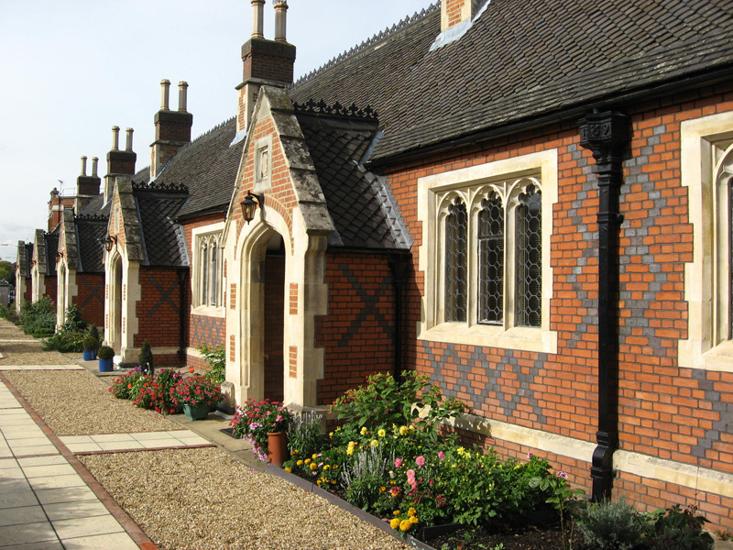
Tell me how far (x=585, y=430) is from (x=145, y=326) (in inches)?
510

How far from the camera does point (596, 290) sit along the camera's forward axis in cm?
632

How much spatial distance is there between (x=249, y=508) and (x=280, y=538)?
0.88m

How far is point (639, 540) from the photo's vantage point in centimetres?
496

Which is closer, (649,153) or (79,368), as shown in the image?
(649,153)

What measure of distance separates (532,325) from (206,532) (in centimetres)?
388

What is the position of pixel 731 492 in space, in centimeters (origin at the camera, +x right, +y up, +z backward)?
(278, -166, -512)

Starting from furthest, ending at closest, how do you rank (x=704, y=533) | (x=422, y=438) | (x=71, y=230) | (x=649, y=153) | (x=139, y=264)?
(x=71, y=230) > (x=139, y=264) > (x=422, y=438) > (x=649, y=153) > (x=704, y=533)

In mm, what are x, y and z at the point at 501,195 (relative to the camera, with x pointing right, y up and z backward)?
(1496, 878, -7457)

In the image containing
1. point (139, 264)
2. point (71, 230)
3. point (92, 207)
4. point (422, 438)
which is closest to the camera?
point (422, 438)

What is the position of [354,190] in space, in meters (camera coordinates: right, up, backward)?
(-0.17, 1.16, -9.23)

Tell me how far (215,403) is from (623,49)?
7.89 metres

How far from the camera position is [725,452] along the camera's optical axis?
524cm

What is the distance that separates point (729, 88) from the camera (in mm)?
5324

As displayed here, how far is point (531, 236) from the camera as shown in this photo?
7324 mm

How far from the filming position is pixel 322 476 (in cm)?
695

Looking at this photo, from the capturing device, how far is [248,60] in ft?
59.3

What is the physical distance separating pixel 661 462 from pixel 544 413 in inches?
51.4

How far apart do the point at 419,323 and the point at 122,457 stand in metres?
4.02

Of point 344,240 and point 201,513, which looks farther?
point 344,240

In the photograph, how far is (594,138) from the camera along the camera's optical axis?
20.0 feet

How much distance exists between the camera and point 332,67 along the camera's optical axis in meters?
16.9

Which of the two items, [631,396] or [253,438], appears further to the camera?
[253,438]
